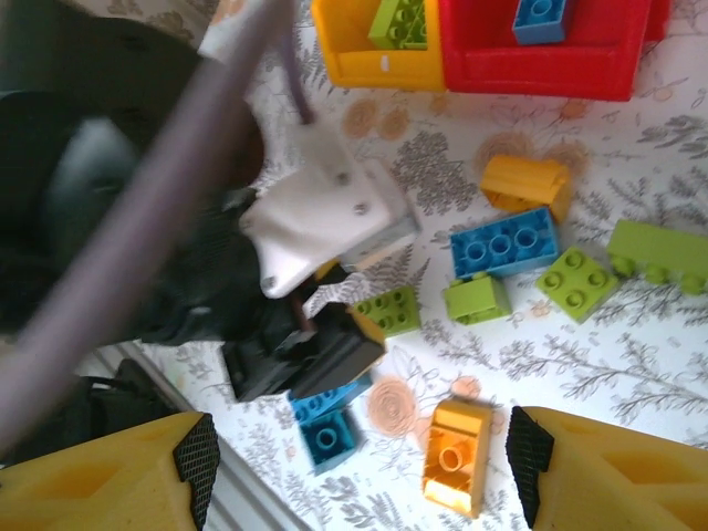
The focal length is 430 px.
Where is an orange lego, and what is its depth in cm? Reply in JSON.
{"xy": [458, 447], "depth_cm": 25.3}
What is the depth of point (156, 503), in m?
0.068
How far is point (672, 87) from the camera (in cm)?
25.4
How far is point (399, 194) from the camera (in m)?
0.192
